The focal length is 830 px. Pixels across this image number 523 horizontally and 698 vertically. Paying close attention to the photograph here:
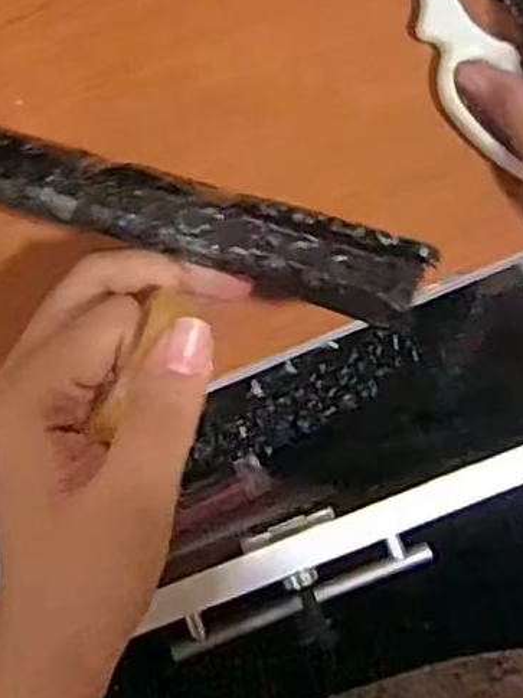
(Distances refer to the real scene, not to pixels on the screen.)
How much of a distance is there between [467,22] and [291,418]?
0.207m

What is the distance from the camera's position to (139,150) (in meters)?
0.350

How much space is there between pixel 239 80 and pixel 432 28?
0.087 m

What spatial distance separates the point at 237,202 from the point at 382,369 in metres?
0.199

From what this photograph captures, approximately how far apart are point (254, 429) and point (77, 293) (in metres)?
0.193

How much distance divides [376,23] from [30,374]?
0.229m

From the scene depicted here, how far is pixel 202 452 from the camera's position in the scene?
0.434 meters

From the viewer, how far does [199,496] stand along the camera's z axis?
16.88 inches

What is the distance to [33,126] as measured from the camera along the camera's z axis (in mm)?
340

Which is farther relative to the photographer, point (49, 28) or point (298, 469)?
point (298, 469)

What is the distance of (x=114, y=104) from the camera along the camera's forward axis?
35.0 cm

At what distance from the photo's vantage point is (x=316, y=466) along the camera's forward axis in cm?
43.6

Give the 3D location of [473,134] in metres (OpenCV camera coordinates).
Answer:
(0.088, -0.091, 0.351)

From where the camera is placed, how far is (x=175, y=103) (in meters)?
0.355

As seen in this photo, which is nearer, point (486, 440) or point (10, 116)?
point (10, 116)

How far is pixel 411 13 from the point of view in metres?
0.364

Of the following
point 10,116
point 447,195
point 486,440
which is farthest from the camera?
point 486,440

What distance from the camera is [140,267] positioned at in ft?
0.878

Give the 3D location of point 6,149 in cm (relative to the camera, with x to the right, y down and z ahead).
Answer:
(-8.6, -6.7, 26.6)

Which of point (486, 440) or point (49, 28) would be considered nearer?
point (49, 28)

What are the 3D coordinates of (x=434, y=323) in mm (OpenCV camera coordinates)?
(83, -16, 432)

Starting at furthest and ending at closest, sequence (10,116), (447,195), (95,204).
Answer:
1. (447,195)
2. (10,116)
3. (95,204)

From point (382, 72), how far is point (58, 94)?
14.6 cm
